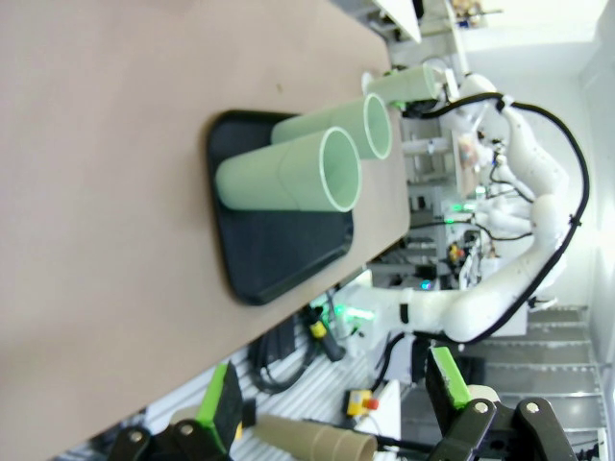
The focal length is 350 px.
Q1. I'm wondering whether the cup at (308, 173) is less wide than 1.5in. Return a boolean.
A1. false

Q2. Before I go further, how long is the cup at (308, 173)?
A2. 6.7in

